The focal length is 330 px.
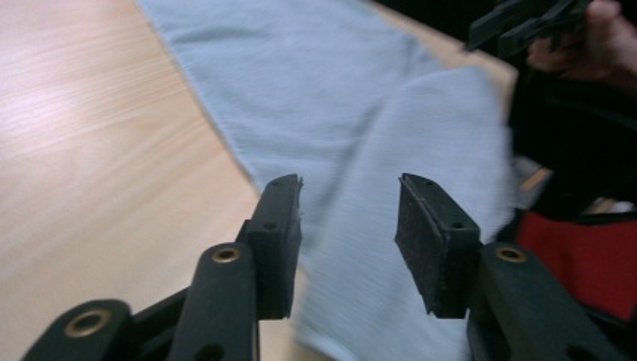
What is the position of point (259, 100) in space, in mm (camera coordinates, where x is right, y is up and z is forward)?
(-55, 74, 301)

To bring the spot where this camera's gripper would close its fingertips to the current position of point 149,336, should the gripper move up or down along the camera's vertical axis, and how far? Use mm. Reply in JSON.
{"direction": "down", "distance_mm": 23}

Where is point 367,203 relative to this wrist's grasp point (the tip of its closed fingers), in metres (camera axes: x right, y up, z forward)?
(0.026, -0.009, 0.125)

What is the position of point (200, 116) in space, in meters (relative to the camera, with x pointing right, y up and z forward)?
(-0.096, 0.052, 0.265)

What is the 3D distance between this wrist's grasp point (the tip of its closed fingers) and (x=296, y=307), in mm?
92

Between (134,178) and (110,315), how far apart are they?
0.574 feet

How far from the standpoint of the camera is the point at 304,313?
0.576ft

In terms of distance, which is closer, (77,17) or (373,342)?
(373,342)

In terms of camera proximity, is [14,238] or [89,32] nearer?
[14,238]

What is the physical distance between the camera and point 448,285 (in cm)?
7.4

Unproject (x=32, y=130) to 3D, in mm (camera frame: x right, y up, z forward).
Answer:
(-187, 33, 211)

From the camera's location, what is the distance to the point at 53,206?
181 millimetres

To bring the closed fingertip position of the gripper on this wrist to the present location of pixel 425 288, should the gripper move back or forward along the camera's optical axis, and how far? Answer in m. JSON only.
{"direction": "back", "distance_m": 0.033}

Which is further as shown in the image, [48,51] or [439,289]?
[48,51]

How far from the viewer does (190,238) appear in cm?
19.0

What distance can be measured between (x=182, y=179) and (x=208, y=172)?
0.018 m

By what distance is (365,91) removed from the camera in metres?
0.367

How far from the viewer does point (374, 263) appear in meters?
0.205

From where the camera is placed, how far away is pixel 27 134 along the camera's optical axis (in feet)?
0.681

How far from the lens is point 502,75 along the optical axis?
525 mm

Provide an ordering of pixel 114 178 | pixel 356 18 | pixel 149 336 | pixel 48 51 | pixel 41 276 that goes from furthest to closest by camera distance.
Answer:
pixel 356 18, pixel 48 51, pixel 114 178, pixel 41 276, pixel 149 336

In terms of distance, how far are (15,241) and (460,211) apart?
0.207 meters

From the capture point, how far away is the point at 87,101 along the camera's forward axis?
24.1 centimetres

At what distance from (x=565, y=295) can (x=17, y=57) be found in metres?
0.360

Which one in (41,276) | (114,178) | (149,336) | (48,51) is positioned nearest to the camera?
(149,336)

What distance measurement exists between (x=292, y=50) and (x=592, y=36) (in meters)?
0.310

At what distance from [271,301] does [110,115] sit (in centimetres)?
22.9
